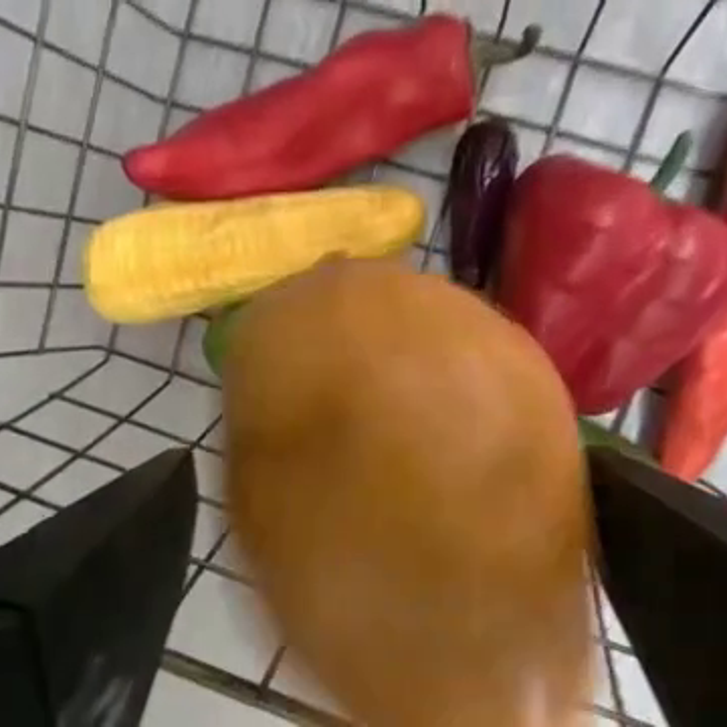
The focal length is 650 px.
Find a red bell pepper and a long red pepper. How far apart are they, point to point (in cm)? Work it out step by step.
Red bell pepper: pixel (618, 273), depth ~ 18.1 cm
Long red pepper: pixel (303, 112), depth ~ 21.3 cm
Offset across the image ~ 10.6 cm
Depth offset = 21.3 - 18.1 = 3.2 cm
Total distance = sqrt(offset across the image**2 + depth offset**2) = sqrt(10.6**2 + 3.2**2) = 11.1 cm
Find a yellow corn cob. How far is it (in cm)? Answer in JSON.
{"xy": [249, 251], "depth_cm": 20.8}
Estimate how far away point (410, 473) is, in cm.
9.2
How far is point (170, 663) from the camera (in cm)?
16.1
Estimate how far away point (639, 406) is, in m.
0.242
